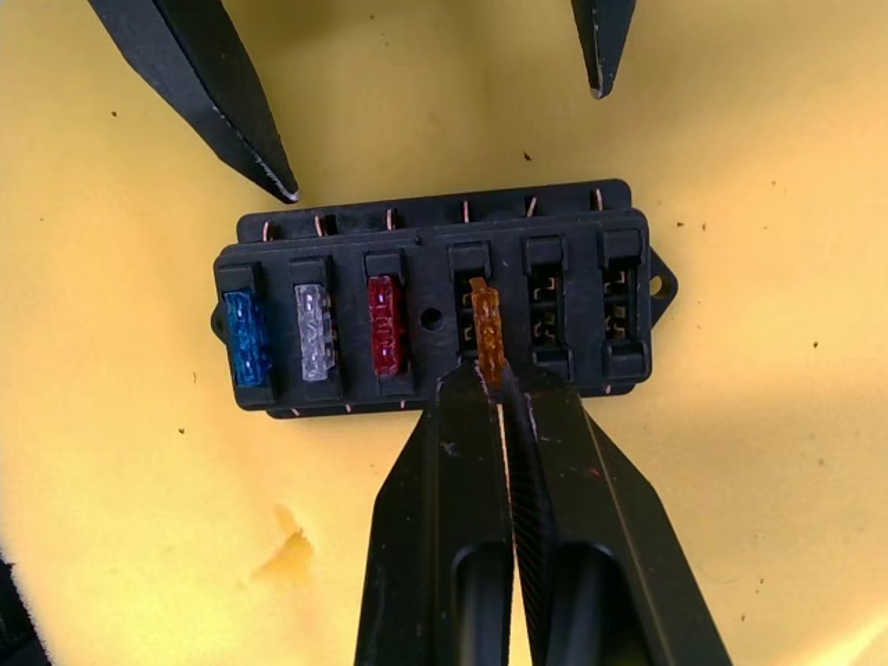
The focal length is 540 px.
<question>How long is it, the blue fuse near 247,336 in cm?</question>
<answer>It comes to about 2 centimetres.</answer>
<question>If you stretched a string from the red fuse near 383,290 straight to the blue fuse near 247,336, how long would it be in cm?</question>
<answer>Close to 3 centimetres.</answer>
